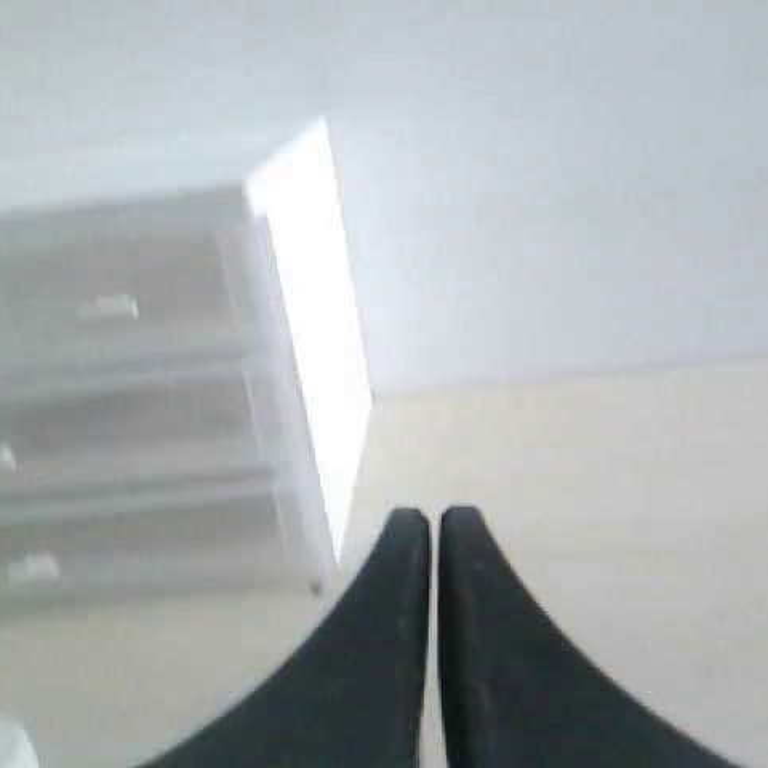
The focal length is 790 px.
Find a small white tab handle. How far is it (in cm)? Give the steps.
Position in the image: (120, 304)
Edge pixels: (78, 310), (137, 305)
Size in the image = sqrt((137 - 78)^2 + (310 - 305)^2) = 59 px
Actual size: about 3.3 cm
Depth = focal length * actual size / size in the image = 790 * 3.3 / 59 = 44.2 cm
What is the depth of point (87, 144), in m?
0.64
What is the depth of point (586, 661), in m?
0.08
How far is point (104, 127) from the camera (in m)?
0.63
